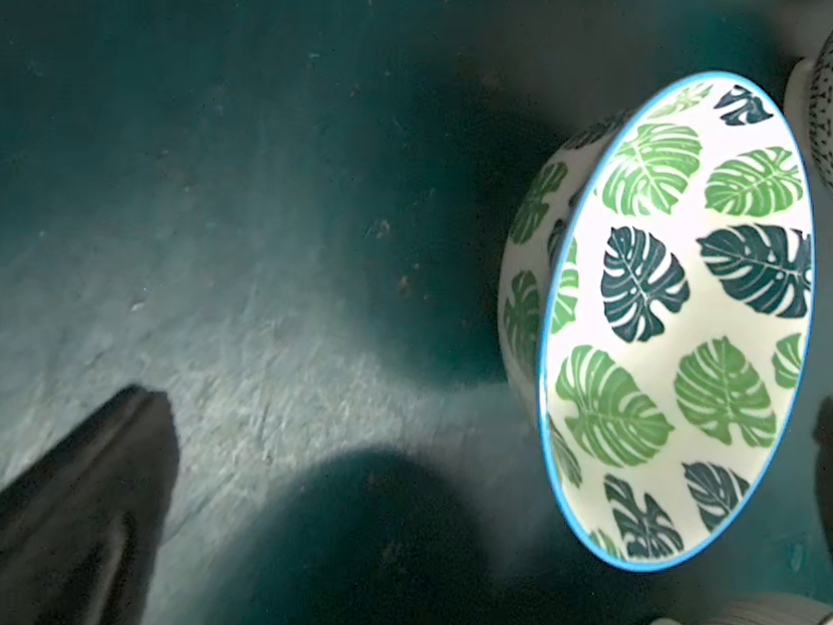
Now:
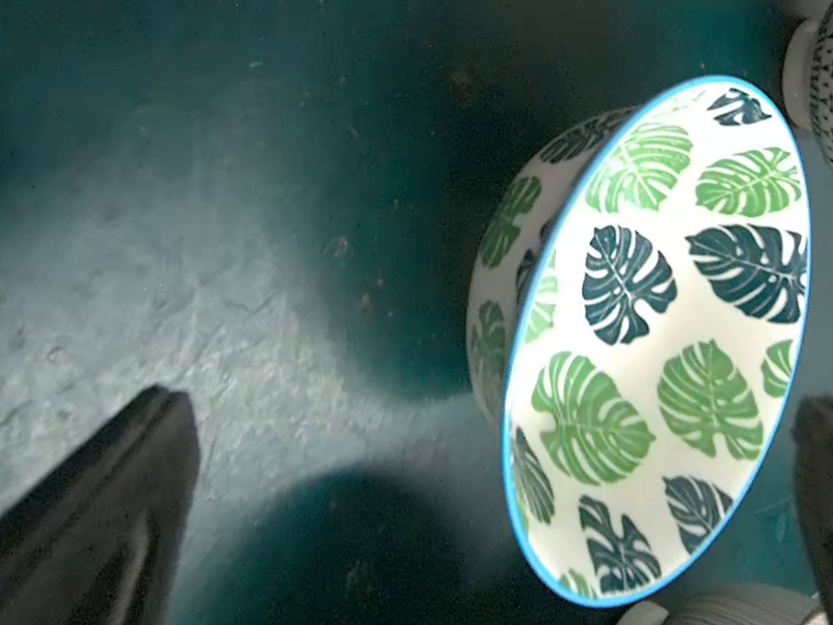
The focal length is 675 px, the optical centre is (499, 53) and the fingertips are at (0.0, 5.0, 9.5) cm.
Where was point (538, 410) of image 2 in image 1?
[562, 398]
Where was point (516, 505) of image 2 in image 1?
[553, 464]
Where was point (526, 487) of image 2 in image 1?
[559, 453]
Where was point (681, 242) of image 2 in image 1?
[693, 244]
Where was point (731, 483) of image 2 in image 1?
[747, 469]
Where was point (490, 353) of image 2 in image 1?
[525, 317]
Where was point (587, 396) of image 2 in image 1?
[608, 388]
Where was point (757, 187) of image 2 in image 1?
[762, 187]
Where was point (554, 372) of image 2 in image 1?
[576, 364]
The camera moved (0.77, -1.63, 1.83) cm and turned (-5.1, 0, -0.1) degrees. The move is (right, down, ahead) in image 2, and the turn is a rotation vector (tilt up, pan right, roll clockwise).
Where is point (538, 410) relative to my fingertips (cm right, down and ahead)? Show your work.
Match in image 1: (562, 398)
Lens distortion: small
With the camera's turn undone = (562, 398) rotated by (5.1, 0, 0.1) degrees = (559, 325)
Disparity in y = 325 - 410 = -85 px
Pixels from centre = 325 - 53 = 272 px
Depth = (focal length * move down - pixels from centre * move ahead) / disparity = (675 * (-1.63) - 272 * 1.83) / (-85) = (-1100.25 - 497.76) / (-85) = -1598.01 / (-85) = 18.8 cm
Right of the camera: about 1.1 cm
Down from the camera: about 9.3 cm
From the fingertips = (right, down, depth) - fingertips = (1.1, 9.3, 18.8) - (0.0, 5.0, 9.5) = (1.1, 4.3, 9.3) cm
Is that point where the fingertips would close? no
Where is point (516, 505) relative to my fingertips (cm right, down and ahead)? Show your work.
Match in image 1: (553, 464)
Lens distortion: small
With the camera's turn undone = (553, 464) rotated by (5.1, 0, 0.1) degrees = (550, 386)
Disparity in y = 386 - 505 = -119 px
Pixels from centre = 386 - 53 = 333 px
Depth = (focal length * move down - pixels from centre * move ahead) / disparity = (675 * (-1.63) - 333 * 1.83) / (-119) = (-1100.25 - 609.39) / (-119) = -1709.64 / (-119) = 14.4 cm
Right of the camera: about 0.4 cm
Down from the camera: about 9.1 cm
From the fingertips = (right, down, depth) - fingertips = (0.4, 9.1, 14.4) - (0.0, 5.0, 9.5) = (0.4, 4.1, 4.9) cm
Is that point where the fingertips would close? no
